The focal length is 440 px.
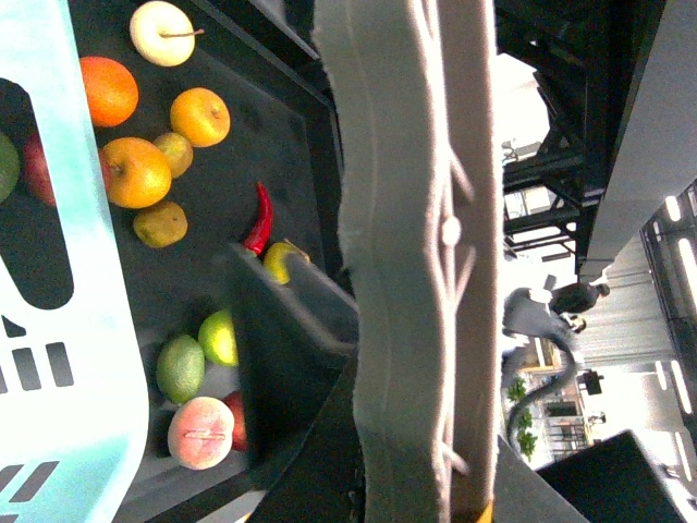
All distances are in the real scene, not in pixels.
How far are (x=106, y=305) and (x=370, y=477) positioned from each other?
0.18 metres

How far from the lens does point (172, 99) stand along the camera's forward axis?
63.6 cm

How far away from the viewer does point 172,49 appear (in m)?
0.59

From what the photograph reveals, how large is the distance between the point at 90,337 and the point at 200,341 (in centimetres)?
38.9

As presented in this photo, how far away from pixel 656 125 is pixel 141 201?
0.53 metres

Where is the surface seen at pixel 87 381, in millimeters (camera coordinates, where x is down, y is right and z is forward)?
(57, -127, 210)

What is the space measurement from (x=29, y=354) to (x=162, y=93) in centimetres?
51.6

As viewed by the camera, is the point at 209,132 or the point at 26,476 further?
the point at 209,132

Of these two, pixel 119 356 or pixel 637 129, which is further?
pixel 637 129

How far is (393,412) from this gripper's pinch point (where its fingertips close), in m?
0.04

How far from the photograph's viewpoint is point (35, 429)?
0.22 metres

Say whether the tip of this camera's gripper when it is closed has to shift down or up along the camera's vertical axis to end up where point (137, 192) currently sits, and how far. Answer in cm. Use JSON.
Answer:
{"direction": "up", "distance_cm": 10.4}

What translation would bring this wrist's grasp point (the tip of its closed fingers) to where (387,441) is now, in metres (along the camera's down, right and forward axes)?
(0.004, -0.003, -0.040)

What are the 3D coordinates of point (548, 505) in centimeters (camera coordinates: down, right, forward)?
(3.6, 3.1, 6.5)

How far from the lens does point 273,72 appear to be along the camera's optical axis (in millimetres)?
819

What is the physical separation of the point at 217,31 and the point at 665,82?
621 millimetres

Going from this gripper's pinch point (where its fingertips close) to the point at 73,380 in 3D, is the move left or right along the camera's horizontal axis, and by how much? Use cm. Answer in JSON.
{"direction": "left", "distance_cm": 14.3}

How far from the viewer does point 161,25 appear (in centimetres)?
57.2

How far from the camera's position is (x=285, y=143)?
35.40 inches

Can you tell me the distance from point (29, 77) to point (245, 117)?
0.65 metres

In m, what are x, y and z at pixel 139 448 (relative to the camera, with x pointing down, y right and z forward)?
(0.090, -0.102, 0.211)

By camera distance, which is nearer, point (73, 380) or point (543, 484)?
point (543, 484)

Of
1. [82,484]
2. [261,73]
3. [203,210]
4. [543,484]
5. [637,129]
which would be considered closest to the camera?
[543,484]

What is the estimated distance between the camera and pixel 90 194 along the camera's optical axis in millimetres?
190

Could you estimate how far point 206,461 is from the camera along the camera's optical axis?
20.07 inches

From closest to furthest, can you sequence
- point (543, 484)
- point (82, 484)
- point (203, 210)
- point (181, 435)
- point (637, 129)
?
1. point (543, 484)
2. point (82, 484)
3. point (637, 129)
4. point (181, 435)
5. point (203, 210)

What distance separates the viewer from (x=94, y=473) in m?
0.20
